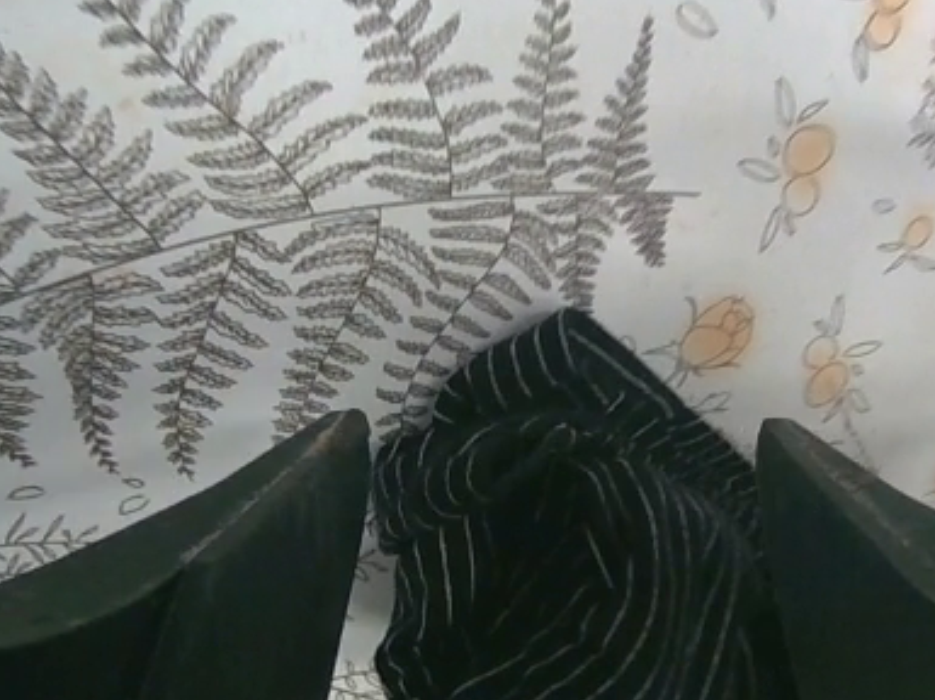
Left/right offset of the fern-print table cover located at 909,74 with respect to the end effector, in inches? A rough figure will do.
3 inches to the right
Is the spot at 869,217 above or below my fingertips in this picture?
Above
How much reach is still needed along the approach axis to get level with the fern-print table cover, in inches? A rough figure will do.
About 4 inches
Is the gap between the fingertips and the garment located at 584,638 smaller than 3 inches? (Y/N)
Y
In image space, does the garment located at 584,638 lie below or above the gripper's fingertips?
Below
